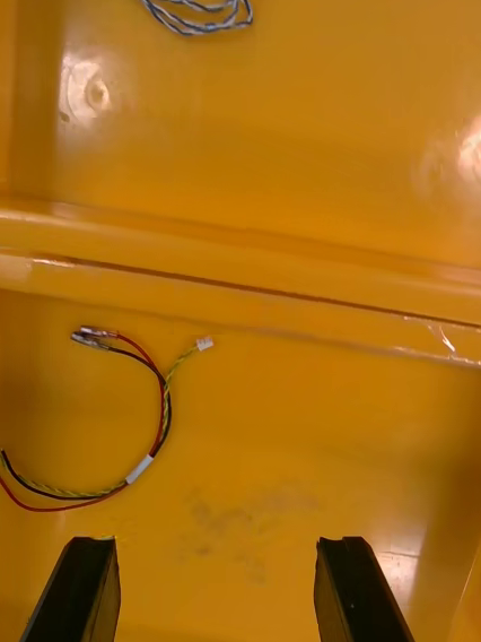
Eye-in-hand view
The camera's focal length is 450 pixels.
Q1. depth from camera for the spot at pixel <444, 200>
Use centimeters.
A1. 23

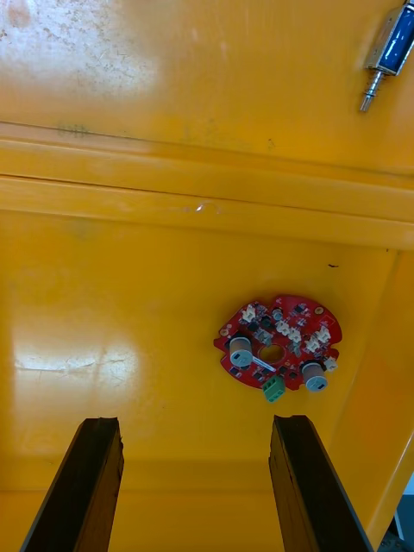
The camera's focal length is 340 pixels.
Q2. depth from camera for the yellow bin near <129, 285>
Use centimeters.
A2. 24

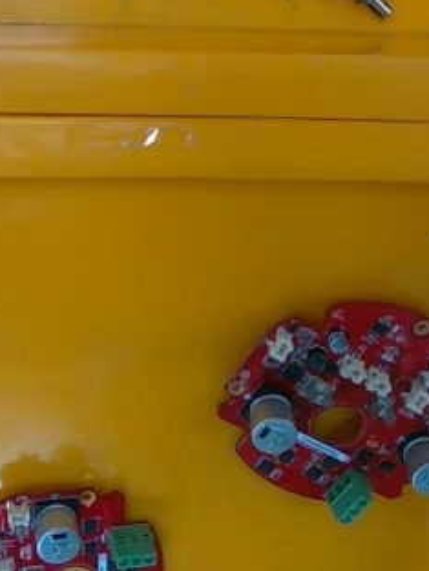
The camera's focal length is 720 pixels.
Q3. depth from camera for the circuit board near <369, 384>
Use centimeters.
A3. 26

